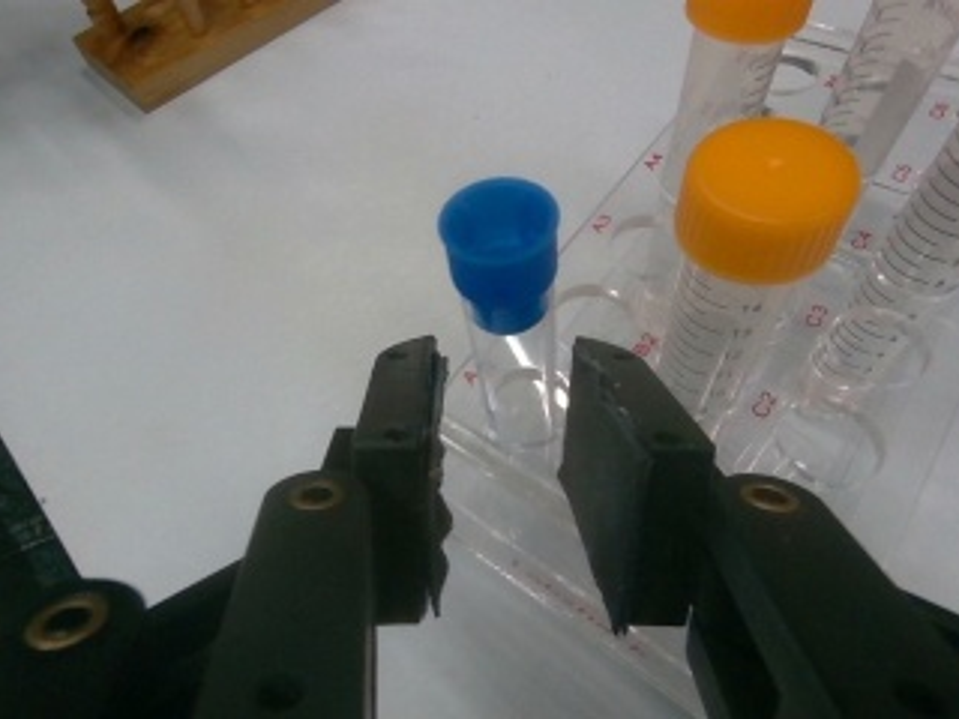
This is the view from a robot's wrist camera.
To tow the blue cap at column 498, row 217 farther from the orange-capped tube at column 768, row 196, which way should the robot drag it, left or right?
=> left
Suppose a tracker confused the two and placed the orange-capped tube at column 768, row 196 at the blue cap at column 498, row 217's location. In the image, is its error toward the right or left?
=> left
